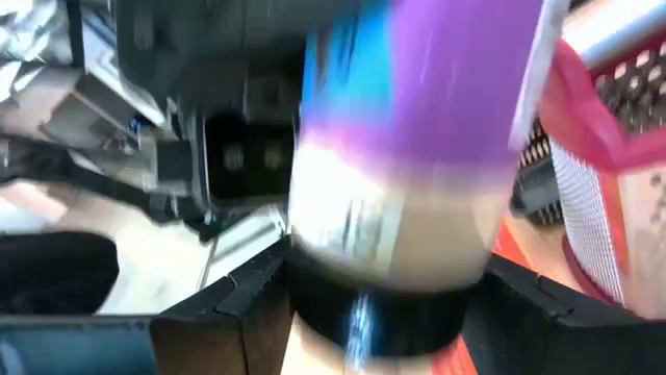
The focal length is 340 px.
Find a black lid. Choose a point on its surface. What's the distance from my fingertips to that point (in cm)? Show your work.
Where the fingertips would meet: at (367, 247), depth ~ 10.9 cm
Black lid: at (382, 322), depth ~ 7.2 cm
Ahead = object depth - fingertip depth = 7.2 - 10.9 = -3.7 cm
Right of the fingertips ~ 0.0 cm
Down from the fingertips ~ 1.0 cm
Total distance = sqrt(ahead**2 + right**2 + down**2) = sqrt((-3.7)**2 + 0.0**2 + 1.0**2) = 3.8 cm
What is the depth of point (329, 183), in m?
0.07
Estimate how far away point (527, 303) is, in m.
0.06
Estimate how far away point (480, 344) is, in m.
0.08
